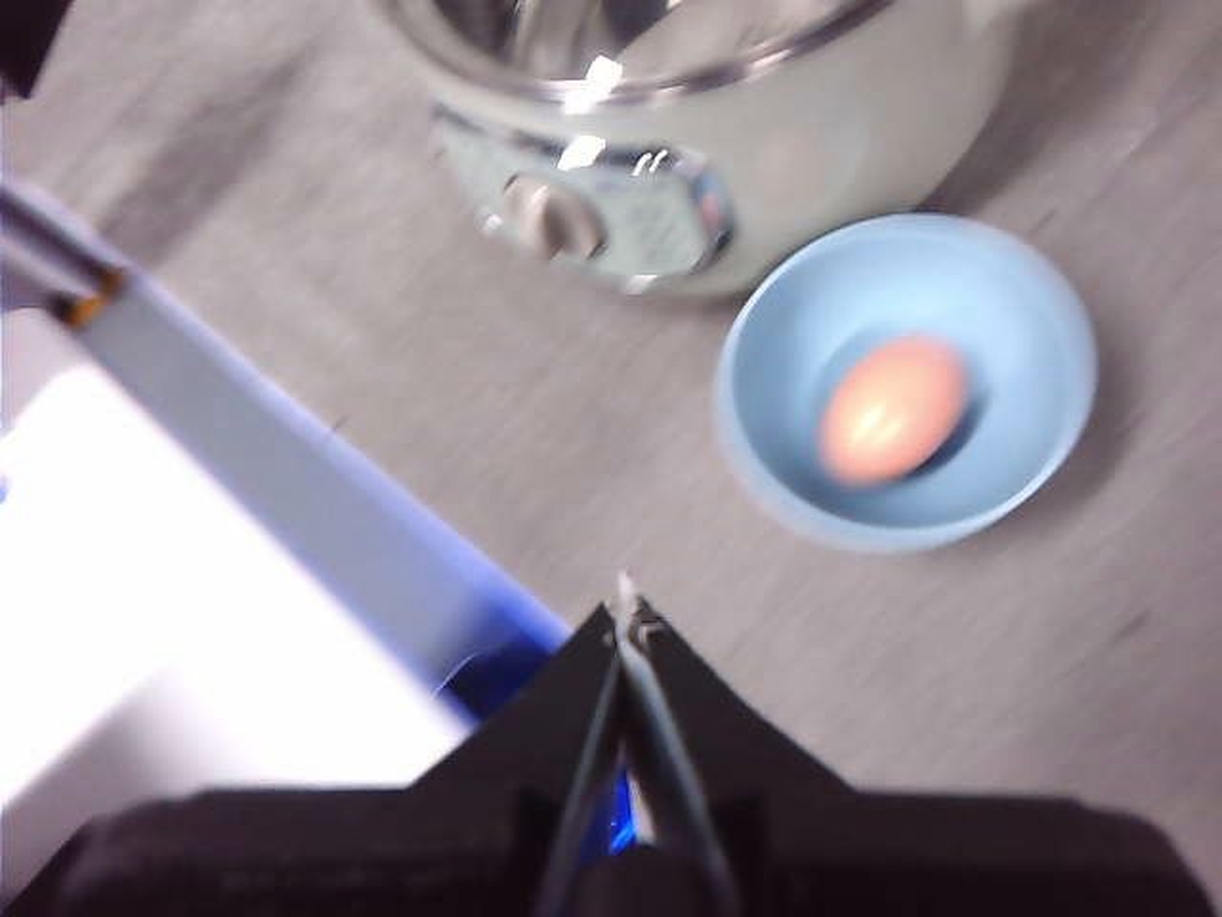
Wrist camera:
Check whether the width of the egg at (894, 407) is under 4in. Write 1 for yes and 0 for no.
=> 1
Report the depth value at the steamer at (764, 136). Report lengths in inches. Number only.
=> 10.9
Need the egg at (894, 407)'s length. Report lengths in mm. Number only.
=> 63
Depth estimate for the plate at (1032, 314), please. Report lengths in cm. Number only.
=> 30.5
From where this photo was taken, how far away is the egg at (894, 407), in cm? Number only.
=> 31.4
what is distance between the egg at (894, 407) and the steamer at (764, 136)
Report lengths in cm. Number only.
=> 10.7
